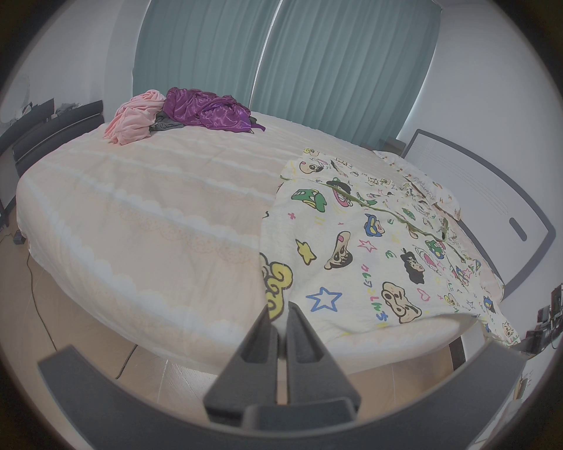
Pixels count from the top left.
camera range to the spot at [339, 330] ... 9 centimeters.
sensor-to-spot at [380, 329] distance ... 9 centimeters.
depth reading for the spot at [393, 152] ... 128 centimeters.
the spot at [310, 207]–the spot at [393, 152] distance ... 178 centimeters.
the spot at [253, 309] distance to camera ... 10 centimeters.
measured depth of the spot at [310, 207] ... 16 centimeters.
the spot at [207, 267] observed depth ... 11 centimeters.
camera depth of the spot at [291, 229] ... 13 centimeters.
